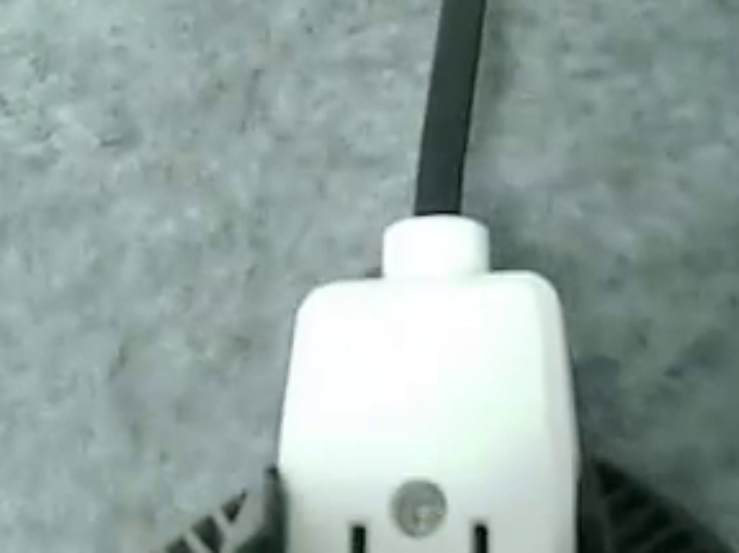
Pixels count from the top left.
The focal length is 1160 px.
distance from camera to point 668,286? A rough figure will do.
0.12 m.

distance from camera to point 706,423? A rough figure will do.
0.11 m.

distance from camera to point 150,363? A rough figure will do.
0.13 m.

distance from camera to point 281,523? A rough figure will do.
0.11 m.

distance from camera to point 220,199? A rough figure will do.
0.14 m.

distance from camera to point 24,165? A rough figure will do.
0.15 m.

